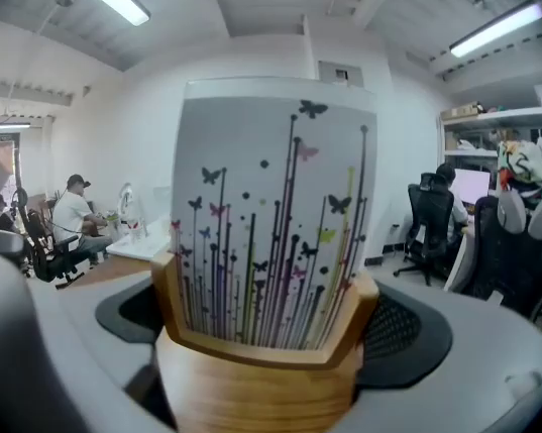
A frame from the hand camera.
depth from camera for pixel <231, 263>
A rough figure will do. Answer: 0.09 metres.
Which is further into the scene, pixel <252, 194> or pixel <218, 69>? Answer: Pixel <218, 69>.
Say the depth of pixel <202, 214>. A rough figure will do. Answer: 0.08 metres.
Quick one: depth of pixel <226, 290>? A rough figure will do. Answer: 0.09 metres.
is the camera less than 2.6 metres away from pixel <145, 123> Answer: Yep.
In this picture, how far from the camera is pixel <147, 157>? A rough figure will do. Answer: 1.51 metres.
